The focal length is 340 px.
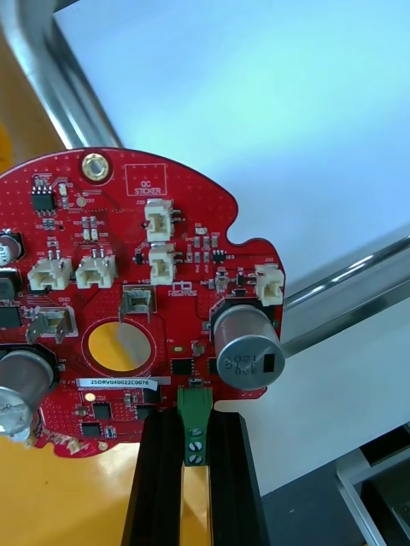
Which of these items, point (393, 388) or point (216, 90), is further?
point (393, 388)

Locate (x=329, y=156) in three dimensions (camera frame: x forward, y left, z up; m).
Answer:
(0.212, -0.084, 0.069)

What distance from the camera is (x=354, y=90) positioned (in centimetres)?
20.3

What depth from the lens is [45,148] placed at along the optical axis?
7.72 inches

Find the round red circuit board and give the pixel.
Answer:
[128, 299]

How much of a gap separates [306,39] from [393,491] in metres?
0.580

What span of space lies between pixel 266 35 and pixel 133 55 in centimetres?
7.7

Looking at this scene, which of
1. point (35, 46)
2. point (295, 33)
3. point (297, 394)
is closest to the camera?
point (35, 46)

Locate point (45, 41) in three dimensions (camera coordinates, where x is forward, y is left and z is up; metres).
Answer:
(0.171, 0.078, 0.116)

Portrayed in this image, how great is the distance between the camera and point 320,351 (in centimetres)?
25.1

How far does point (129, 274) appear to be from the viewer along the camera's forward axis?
91mm

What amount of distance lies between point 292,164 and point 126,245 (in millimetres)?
157

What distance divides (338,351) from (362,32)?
21.1 cm

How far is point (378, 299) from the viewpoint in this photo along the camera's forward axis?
0.208 m

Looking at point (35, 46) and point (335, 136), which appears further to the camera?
point (335, 136)

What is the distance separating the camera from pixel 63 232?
0.286 ft

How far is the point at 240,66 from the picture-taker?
19.4cm

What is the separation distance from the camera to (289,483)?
28.7 cm

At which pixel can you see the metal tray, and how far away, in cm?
(78, 94), 18.1 cm
